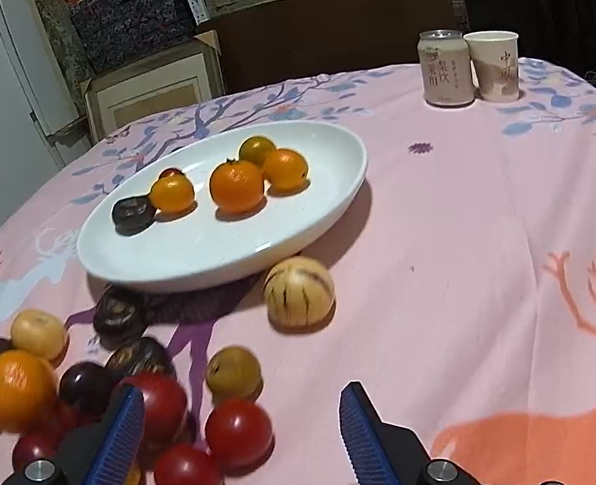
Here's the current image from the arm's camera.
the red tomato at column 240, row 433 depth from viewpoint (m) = 0.16
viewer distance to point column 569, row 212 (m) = 0.24
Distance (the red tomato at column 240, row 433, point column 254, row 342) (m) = 0.08
